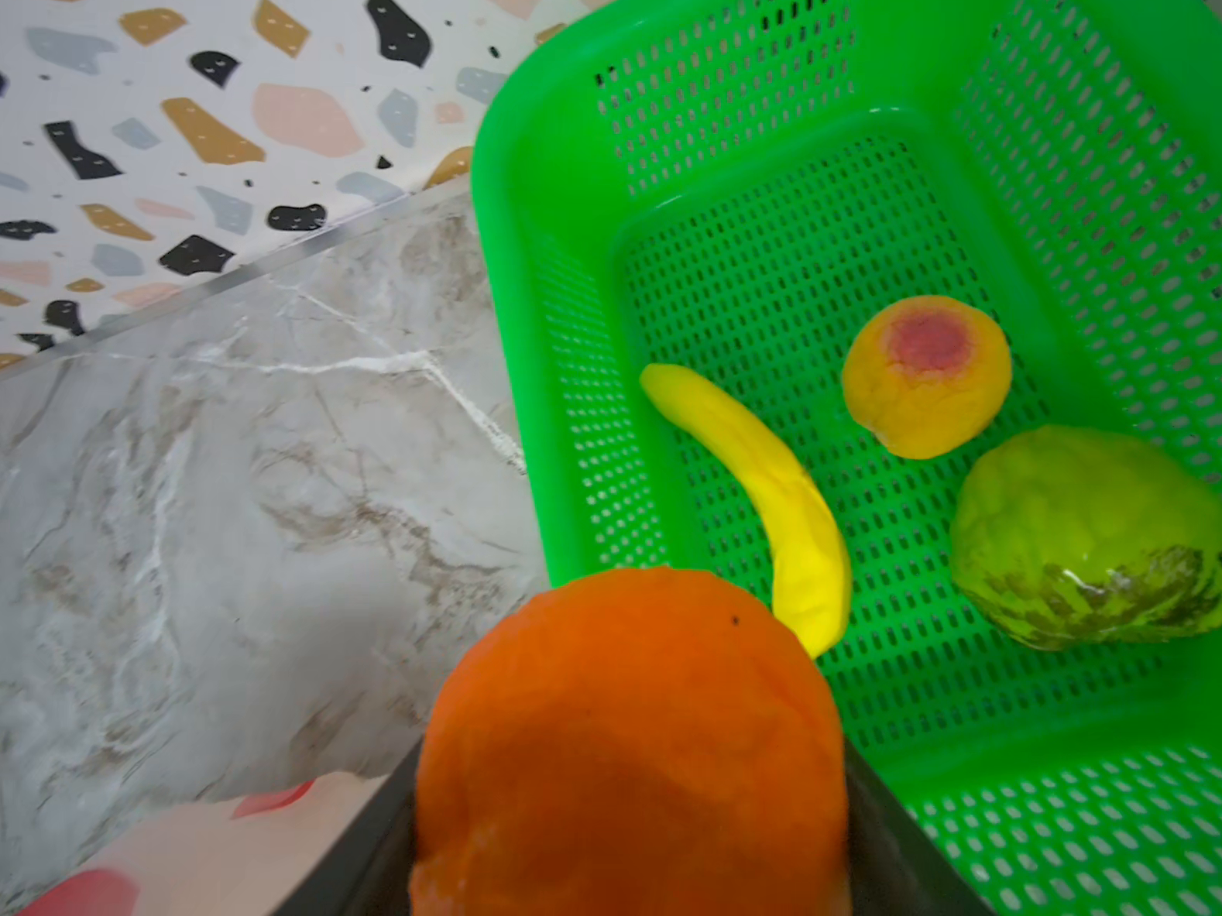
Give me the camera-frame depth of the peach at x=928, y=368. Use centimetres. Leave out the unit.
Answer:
19.9
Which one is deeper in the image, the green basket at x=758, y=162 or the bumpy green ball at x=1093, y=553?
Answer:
green basket
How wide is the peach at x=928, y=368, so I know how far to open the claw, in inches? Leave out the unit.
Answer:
2.3
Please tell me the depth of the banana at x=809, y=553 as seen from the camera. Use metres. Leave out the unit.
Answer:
0.218
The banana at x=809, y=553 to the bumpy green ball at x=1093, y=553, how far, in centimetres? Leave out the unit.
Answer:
9.0
